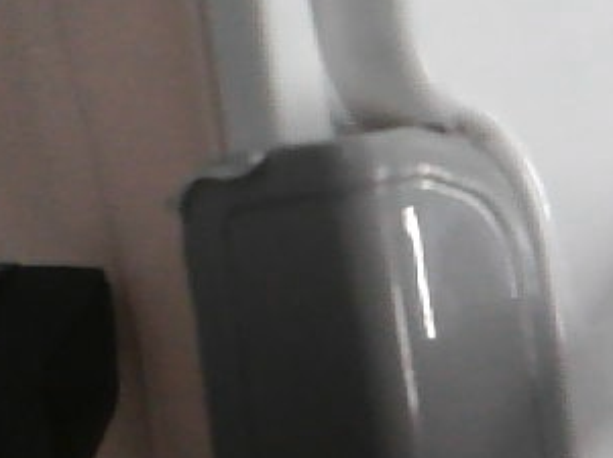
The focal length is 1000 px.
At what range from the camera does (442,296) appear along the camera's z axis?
8.4cm

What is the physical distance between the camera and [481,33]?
9.8 cm

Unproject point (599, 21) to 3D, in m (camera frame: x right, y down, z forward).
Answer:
(0.036, -0.026, 0.119)

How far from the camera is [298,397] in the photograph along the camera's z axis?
0.080 metres

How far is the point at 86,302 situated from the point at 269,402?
29mm

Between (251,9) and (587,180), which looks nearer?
(251,9)

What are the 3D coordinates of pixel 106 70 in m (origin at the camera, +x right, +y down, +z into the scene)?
(-0.020, -0.016, 0.103)

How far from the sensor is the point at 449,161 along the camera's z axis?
88mm

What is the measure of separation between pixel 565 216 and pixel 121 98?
0.160 ft

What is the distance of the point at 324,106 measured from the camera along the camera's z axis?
3.57 inches

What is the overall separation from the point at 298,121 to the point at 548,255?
33 millimetres

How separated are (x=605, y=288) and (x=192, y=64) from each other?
0.055m

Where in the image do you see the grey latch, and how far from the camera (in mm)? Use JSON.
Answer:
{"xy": [371, 381], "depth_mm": 80}

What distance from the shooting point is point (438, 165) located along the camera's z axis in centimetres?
8.6

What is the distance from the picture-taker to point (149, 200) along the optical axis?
0.104 meters

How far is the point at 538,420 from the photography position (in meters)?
0.098

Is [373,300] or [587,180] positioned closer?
[373,300]
